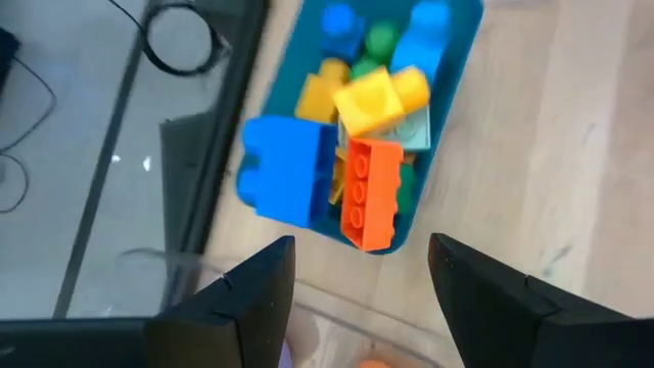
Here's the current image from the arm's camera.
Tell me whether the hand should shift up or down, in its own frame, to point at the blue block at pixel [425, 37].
up
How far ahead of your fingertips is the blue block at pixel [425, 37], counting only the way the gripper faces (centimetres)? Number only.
14.7
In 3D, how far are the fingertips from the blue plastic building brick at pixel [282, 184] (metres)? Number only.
0.103
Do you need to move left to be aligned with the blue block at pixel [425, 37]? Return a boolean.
False
